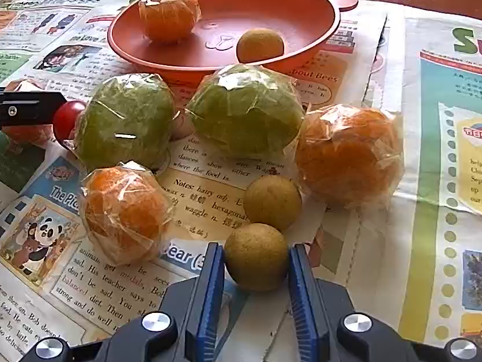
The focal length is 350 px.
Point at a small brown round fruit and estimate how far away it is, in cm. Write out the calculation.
Pixel: (254, 250)
Opposite edges: (256, 223), (256, 291)
Size in the image = 291 − 223 = 68 px
Physical size ≈ 2.4 cm
Depth = focal length × physical size ÷ size in the image = 350 × 2.4 ÷ 68 = 12.4 cm
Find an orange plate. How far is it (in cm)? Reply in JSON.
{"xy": [235, 4], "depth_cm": 25.8}
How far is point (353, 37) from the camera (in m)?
0.23
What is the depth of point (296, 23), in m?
0.23
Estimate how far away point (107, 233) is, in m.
0.11
